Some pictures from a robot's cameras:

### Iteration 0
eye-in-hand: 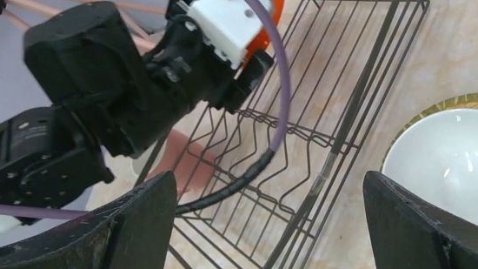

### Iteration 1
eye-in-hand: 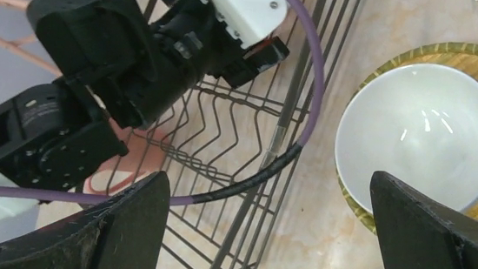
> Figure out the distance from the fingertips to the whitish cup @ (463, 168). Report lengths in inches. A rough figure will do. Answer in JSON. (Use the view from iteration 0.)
{"result_in": 10}
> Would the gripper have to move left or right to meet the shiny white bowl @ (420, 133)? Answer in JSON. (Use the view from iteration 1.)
{"result": "right"}
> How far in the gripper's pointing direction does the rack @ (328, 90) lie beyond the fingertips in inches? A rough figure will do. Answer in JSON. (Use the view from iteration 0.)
{"result_in": 11}
